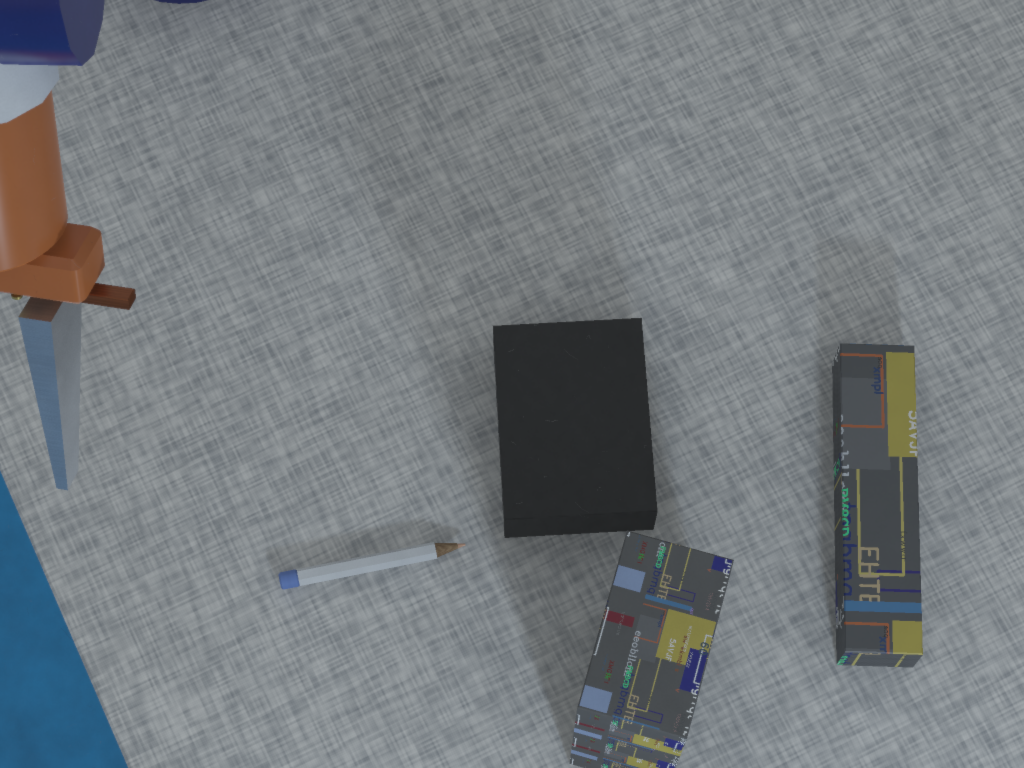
Width across the box at [574, 428], please. Answer in m. Number only.
0.09
Length of the box at [574, 428] (longest side) in m? Number only.
0.13
